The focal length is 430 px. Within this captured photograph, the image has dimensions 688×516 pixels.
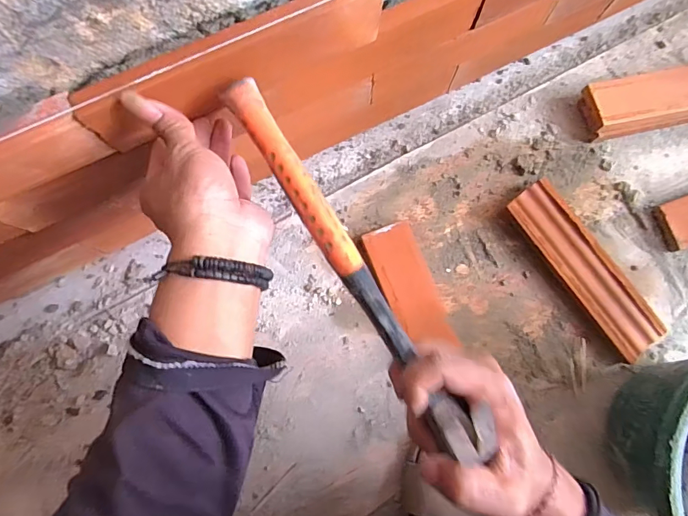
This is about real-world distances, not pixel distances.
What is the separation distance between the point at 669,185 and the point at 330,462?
1.733ft

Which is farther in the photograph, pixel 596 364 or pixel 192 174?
pixel 596 364

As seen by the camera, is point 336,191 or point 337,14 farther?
point 336,191

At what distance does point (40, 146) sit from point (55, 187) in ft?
0.235

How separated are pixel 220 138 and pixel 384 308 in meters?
0.192

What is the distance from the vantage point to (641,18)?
56.3cm

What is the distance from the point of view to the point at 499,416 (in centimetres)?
24.8

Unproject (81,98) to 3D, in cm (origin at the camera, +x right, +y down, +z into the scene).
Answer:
(-17.4, -10.6, 29.5)

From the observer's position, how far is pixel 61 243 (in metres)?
0.456

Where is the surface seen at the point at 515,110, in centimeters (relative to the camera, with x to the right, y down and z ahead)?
(22.0, -18.9, 53.9)

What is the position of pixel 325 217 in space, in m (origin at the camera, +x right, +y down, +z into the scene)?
(-0.012, -0.028, 0.292)

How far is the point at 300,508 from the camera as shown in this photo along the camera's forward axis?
474 millimetres

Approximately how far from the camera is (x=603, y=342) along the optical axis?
18.73 inches

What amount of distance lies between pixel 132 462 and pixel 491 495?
0.188 meters

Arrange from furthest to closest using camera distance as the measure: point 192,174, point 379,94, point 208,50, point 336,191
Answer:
1. point 336,191
2. point 379,94
3. point 208,50
4. point 192,174

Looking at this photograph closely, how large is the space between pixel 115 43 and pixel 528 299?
1.538ft

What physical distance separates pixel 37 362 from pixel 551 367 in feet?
1.908

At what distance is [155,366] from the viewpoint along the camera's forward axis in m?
0.235

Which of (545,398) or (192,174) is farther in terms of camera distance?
(545,398)

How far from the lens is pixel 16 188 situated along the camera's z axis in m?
0.342

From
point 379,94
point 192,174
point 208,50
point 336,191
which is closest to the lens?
point 192,174

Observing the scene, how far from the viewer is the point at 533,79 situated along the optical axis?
1.802ft

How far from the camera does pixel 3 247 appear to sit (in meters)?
0.406
